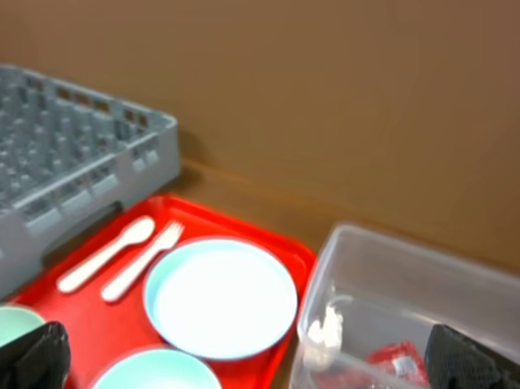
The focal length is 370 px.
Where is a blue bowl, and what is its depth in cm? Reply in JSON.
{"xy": [160, 381], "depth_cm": 35.6}
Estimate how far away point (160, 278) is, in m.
0.472
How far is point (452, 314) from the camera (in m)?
0.449
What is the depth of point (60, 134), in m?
0.720
